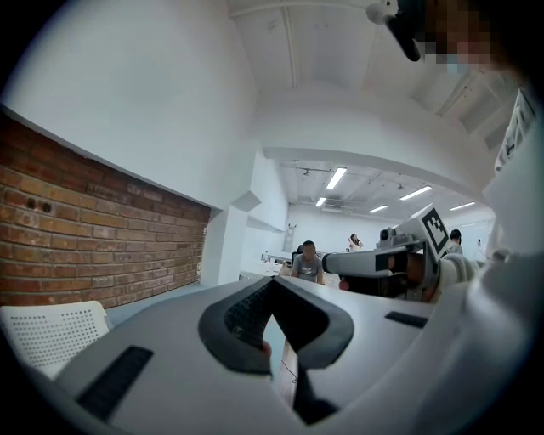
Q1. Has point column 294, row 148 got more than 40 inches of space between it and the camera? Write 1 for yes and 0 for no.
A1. 1

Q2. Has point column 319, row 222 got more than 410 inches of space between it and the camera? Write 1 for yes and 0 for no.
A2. 0

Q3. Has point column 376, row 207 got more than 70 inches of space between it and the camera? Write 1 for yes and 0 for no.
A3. 1

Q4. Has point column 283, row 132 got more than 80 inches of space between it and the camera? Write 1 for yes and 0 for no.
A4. 0

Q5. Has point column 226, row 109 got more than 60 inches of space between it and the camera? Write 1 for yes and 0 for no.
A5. 0

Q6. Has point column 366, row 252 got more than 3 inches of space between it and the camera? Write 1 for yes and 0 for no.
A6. 1

